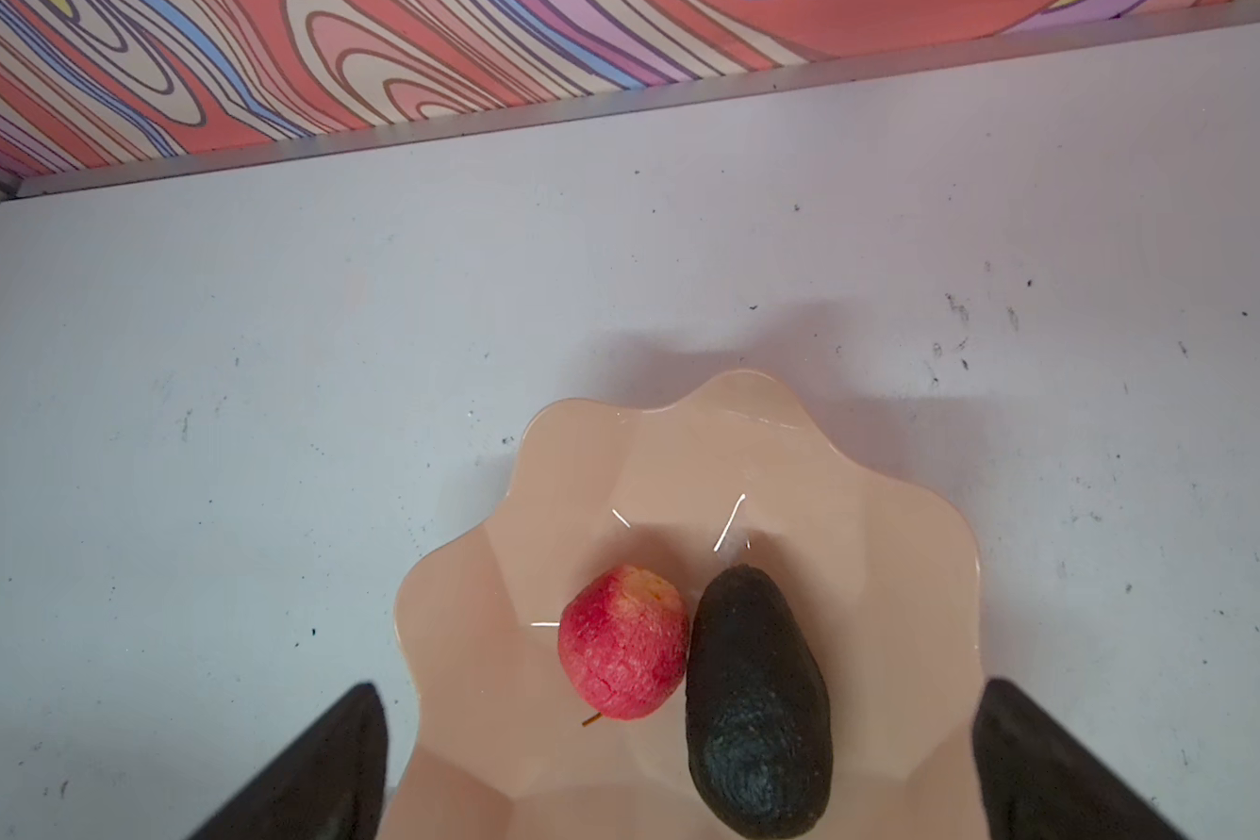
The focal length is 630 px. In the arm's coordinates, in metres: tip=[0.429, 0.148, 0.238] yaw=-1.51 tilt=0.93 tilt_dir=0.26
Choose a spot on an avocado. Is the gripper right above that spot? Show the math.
Avocado: at (759, 708)
Where the gripper would land: (774, 688)
Gap right in the picture ≈ -0.005 m
Gap up in the picture ≈ -0.006 m
Picture right, in the arm's axes = (cos(yaw), sin(yaw)) = (cos(-1.51), sin(-1.51)) = (0.061, -0.998)
Picture up, in the arm's axes = (-sin(yaw), cos(yaw)) = (0.998, 0.061)
Move = gap right · picture right + gap up · picture up = -0.005 · (0.061, -0.998) + (-0.006) · (0.998, 0.061) = (-0.006, 0.005) m
Target = tip + move = (0.429, 0.148) + (-0.006, 0.005) = (0.423, 0.153) m
Length of the move = √((-0.006)² + 0.005²) = 0.008 m
Lined up (within 0.02 m)? 0.008 < 0.02, so yes
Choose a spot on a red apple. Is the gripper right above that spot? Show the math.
Red apple: at (621, 637)
Where the gripper would land: (774, 688)
Gap right in the picture ≈ -0.060 m
Gap up in the picture ≈ 0.018 m
Picture right, in the arm's axes = (cos(yaw), sin(yaw)) = (cos(-1.51), sin(-1.51)) = (0.061, -0.998)
Picture up, in the arm's axes = (-sin(yaw), cos(yaw)) = (0.998, 0.061)
Move = gap right · picture right + gap up · picture up = -0.060 · (0.061, -0.998) + 0.018 · (0.998, 0.061) = (0.014, 0.061) m
Target = tip + move = (0.429, 0.148) + (0.014, 0.061) = (0.443, 0.209) m
Length of the move = √(0.014² + 0.061²) = 0.063 m
Lined up (within 0.02 m)? 0.063 ≥ 0.02, so no
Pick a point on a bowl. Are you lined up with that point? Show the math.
Bowl: at (546, 818)
Where the gripper would land: (774, 688)
Gap right in the picture ≈ -0.104 m
Gap up in the picture ≈ -0.048 m
Picture right, in the arm's axes = (cos(yaw), sin(yaw)) = (cos(-1.51), sin(-1.51)) = (0.061, -0.998)
Picture up, in the arm's axes = (-sin(yaw), cos(yaw)) = (0.998, 0.061)
Move = gap right · picture right + gap up · picture up = -0.104 · (0.061, -0.998) + (-0.048) · (0.998, 0.061) = (-0.054, 0.101) m
Target = tip + move = (0.429, 0.148) + (-0.054, 0.101) = (0.375, 0.249) m
Length of the move = √((-0.054)² + 0.101²) = 0.115 m
Lined up (within 0.02 m)? 0.115 ≥ 0.02, so no
